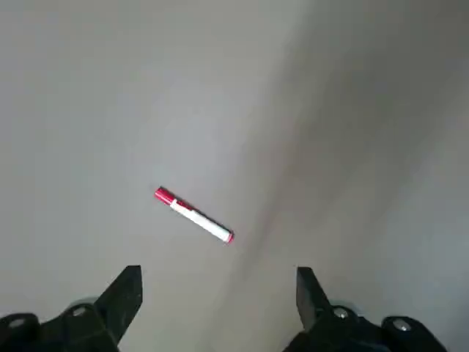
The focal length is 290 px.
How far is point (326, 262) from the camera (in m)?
0.458
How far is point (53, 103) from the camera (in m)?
0.417
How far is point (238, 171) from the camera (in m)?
0.428
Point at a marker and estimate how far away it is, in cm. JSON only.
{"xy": [163, 194], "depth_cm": 43.4}
